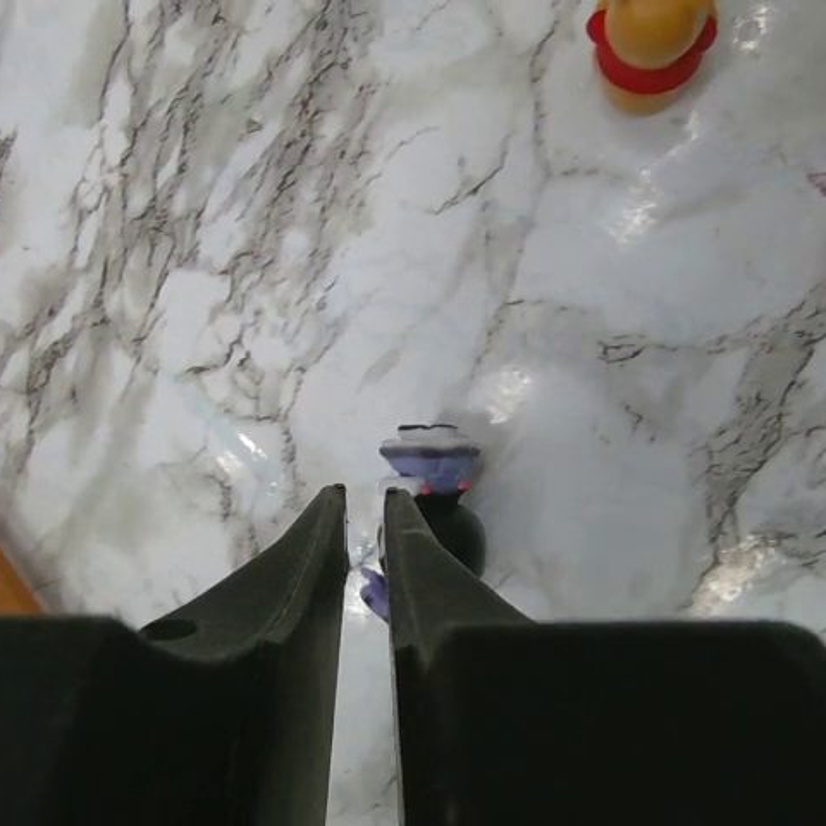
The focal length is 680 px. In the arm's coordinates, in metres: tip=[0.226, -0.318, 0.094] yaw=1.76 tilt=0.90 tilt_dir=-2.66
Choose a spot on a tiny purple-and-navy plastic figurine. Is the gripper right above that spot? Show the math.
Tiny purple-and-navy plastic figurine: pixel (432, 455)
Spot straight below the gripper: (435, 479)
Error right in the image ≈ -0.003 m
Error up in the image ≈ 0.007 m
Image right, in the arm's axes = (cos(yaw), sin(yaw)) = (cos(1.76), sin(1.76)) = (-0.188, 0.982)
Image up, in the arm's axes = (-sin(yaw), cos(yaw)) = (-0.982, -0.188)
Move = error right × image right + error up × image up = -0.003 × (-0.188, 0.982) + 0.007 × (-0.982, -0.188) = (-0.006, -0.004) m
Goal = tip + move = (0.226, -0.318) + (-0.006, -0.004) = (0.220, -0.322) m
Distance to move = √((-0.006)² + (-0.004)²) = 0.007 m
Lined up (within 0.02 m)? 0.007 < 0.02, so yes
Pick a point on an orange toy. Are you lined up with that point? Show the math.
Orange toy: pixel (651, 42)
Spot straight below the gripper: (435, 479)
Error right in the image ≈ 0.059 m
Error up in the image ≈ 0.107 m
Image right, in the arm's axes = (cos(yaw), sin(yaw)) = (cos(1.76), sin(1.76)) = (-0.188, 0.982)
Image up, in the arm's axes = (-sin(yaw), cos(yaw)) = (-0.982, -0.188)
Move = error right × image right + error up × image up = 0.059 × (-0.188, 0.982) + 0.107 × (-0.982, -0.188) = (-0.116, 0.038) m
Goal = tip + move = (0.226, -0.318) + (-0.116, 0.038) = (0.110, -0.280) m
Distance to move = √((-0.116)² + 0.038²) = 0.122 m
Lined up (within 0.02 m)? 0.122 ≥ 0.02, so no
